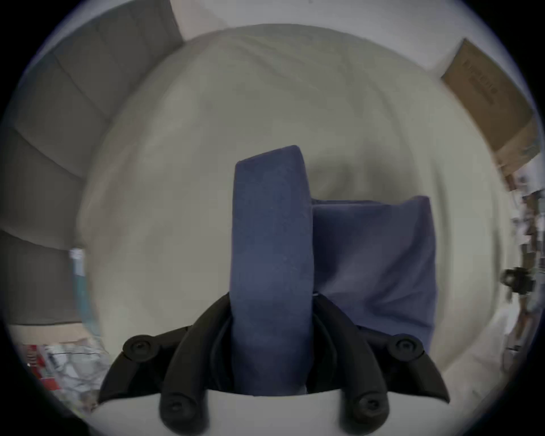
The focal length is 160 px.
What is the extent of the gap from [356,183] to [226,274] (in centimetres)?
16.3

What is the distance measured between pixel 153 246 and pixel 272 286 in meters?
0.17

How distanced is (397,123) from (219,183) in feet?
0.91

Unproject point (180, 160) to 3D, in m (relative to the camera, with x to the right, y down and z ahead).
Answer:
(-0.118, -0.074, 0.177)

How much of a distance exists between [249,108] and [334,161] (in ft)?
0.46

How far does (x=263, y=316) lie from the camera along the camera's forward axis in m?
0.07

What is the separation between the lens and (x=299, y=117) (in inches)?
7.07

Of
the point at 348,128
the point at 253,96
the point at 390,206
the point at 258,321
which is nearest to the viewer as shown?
the point at 258,321

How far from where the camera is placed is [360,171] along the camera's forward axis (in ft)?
0.52

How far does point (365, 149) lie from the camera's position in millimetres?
164

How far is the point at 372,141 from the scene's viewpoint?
16.6 centimetres

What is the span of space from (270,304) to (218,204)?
0.12 meters

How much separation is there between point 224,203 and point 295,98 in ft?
0.59

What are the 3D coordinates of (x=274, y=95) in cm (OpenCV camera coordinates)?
(0.2, -18.1, 19.4)

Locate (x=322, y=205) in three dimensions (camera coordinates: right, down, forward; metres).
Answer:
(0.048, -0.013, 0.153)

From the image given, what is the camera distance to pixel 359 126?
0.568ft

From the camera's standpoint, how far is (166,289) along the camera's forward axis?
0.490 ft

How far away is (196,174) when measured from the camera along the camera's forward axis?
17.0 centimetres

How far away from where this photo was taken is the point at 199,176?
0.17m

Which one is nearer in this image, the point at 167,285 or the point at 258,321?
the point at 258,321

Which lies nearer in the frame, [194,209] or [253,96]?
[194,209]

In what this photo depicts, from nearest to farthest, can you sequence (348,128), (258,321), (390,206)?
1. (258,321)
2. (390,206)
3. (348,128)

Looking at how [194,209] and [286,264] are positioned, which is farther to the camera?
[194,209]
